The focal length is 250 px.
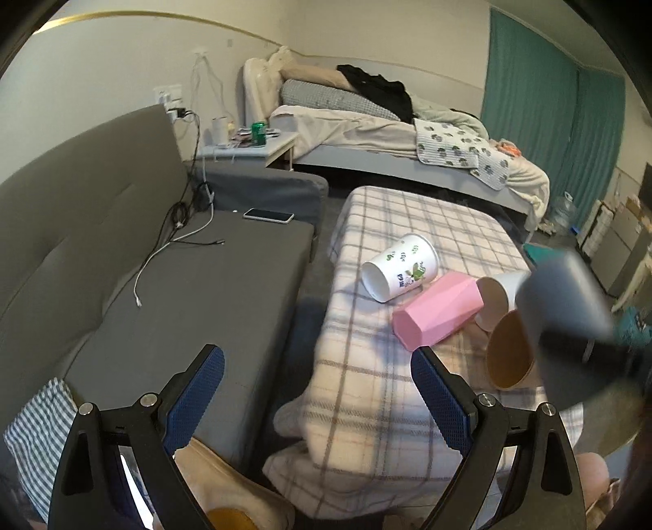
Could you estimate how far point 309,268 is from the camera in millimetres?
885

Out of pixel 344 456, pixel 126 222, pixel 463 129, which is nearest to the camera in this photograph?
pixel 344 456

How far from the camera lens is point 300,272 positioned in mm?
677

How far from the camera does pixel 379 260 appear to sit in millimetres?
281

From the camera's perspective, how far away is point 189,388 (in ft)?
0.248

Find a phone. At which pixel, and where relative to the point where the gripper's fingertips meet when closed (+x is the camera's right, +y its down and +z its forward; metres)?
(269, 215), offset (-0.160, -0.254, 0.699)

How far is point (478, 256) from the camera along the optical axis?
396 millimetres

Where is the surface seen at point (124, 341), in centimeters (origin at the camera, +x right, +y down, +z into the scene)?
(-44.3, 14.3, 44.0)

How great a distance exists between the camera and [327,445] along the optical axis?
180 mm

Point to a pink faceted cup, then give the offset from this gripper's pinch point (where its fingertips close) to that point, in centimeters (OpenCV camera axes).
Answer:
(438, 316), offset (12.2, 0.2, 9.7)

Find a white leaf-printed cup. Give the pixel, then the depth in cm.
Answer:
(401, 273), 27.5 cm

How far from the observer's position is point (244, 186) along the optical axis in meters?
0.812

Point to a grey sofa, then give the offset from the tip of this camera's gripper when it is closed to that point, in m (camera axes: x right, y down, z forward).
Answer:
(183, 285), offset (-0.338, -0.019, 0.447)

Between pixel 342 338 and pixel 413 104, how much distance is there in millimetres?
1994

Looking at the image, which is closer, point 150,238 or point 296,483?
point 296,483

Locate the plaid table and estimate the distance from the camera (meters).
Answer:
(408,212), 0.493 meters

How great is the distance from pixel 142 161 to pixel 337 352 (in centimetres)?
76.6

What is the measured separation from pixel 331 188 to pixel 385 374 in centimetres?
155.3

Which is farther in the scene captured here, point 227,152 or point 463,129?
point 463,129

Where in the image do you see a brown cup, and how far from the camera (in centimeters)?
(509, 355), 21.7 centimeters

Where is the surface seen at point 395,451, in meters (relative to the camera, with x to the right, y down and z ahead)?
(0.069, 0.150, 0.174)

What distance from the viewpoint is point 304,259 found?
28.18 inches

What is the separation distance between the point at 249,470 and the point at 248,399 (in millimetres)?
154
